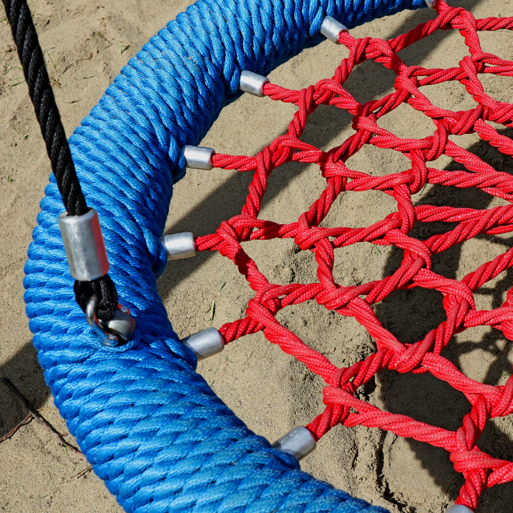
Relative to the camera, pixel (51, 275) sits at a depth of 0.812m.
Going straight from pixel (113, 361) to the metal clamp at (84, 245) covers 0.153m.
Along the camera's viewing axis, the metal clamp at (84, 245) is 0.615m out.
